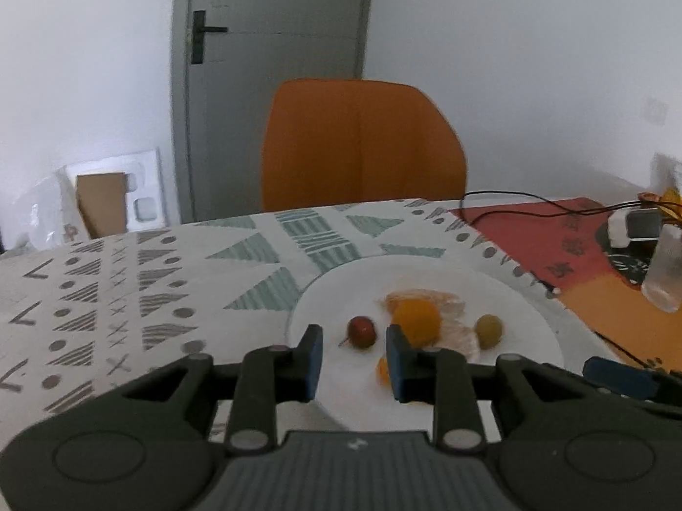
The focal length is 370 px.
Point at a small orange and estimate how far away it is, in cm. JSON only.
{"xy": [418, 318], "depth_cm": 27.1}
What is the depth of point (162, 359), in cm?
23.7
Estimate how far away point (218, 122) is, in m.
1.449
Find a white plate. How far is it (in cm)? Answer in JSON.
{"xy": [350, 393], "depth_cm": 22.8}
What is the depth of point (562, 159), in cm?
82.4
